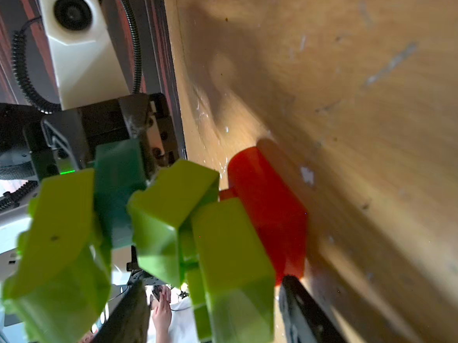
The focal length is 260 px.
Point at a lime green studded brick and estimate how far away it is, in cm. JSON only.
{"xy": [57, 290], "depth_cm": 7.1}
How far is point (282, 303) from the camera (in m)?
0.091
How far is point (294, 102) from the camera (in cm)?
7.8
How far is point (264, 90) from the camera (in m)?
0.099
